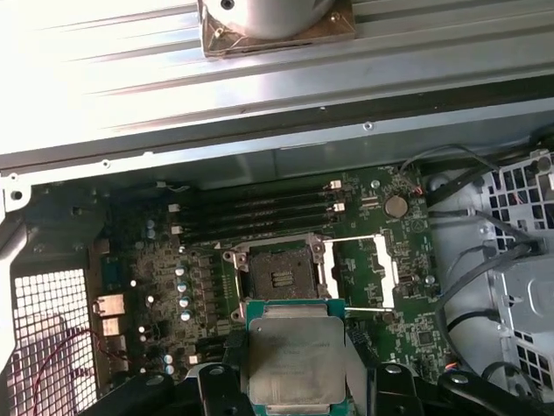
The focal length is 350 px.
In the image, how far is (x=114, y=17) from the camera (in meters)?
0.370

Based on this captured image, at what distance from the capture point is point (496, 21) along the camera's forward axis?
35.9 cm

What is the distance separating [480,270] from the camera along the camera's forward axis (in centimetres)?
25.9

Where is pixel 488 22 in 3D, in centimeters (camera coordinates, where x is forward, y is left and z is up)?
(36.0, -22.0, 19.3)

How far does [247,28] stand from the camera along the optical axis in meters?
0.346

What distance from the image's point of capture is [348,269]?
0.321 meters

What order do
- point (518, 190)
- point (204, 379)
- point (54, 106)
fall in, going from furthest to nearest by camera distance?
point (54, 106) → point (518, 190) → point (204, 379)

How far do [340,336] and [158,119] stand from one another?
293mm

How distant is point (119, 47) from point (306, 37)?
0.650 feet

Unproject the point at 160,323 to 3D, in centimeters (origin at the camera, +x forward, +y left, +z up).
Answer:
(31.8, 10.8, -10.7)

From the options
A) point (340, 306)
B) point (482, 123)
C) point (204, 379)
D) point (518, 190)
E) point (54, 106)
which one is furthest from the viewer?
point (54, 106)

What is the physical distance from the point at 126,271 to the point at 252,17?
0.269 meters

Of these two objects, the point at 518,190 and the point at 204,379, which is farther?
the point at 518,190

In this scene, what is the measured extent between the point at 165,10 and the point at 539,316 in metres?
0.436

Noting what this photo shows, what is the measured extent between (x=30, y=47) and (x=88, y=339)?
31.2 cm

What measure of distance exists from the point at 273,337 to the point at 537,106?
0.581 feet

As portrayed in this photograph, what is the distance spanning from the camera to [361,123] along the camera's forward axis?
7.09 inches

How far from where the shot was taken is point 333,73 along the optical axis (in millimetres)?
358

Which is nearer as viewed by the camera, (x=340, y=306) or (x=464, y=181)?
(x=340, y=306)

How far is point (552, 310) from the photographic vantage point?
23.5 centimetres

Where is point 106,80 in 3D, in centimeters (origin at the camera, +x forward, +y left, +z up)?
(36.3, 18.0, 13.5)

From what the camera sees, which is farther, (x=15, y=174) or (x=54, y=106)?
(x=54, y=106)

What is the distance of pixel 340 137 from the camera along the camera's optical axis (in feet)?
0.592
